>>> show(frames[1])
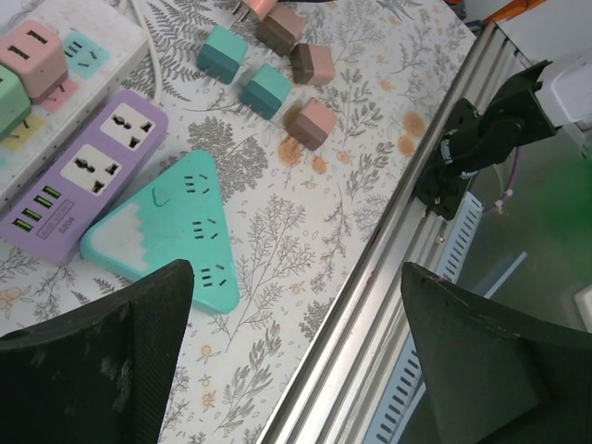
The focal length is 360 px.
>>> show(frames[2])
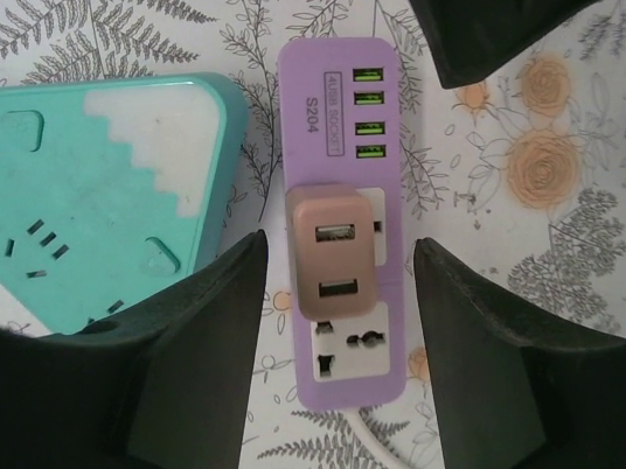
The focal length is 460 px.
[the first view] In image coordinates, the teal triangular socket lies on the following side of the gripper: left.
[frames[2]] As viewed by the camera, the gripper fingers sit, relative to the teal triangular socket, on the right.
